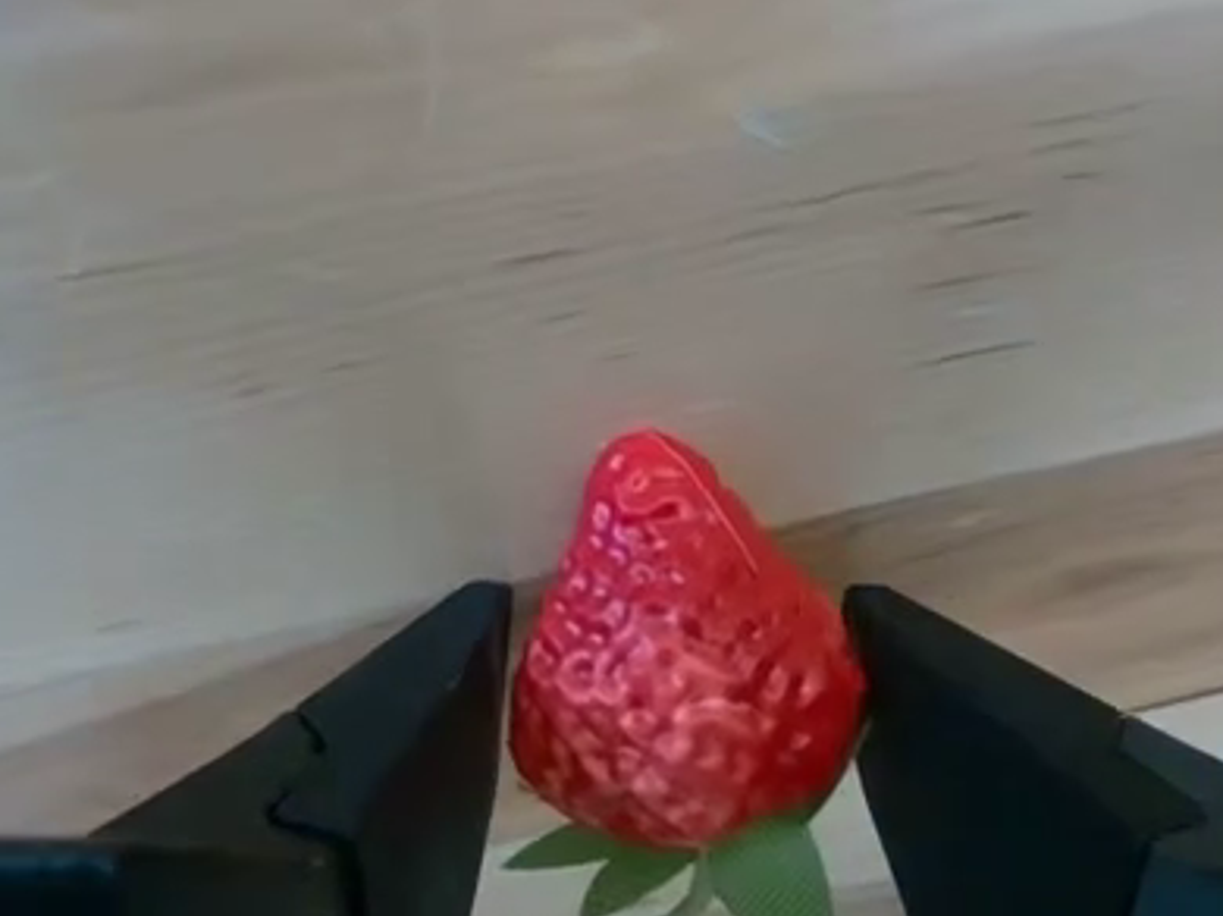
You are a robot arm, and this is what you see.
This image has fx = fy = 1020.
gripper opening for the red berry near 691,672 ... 2.9 cm.
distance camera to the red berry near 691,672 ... 8.2 cm.
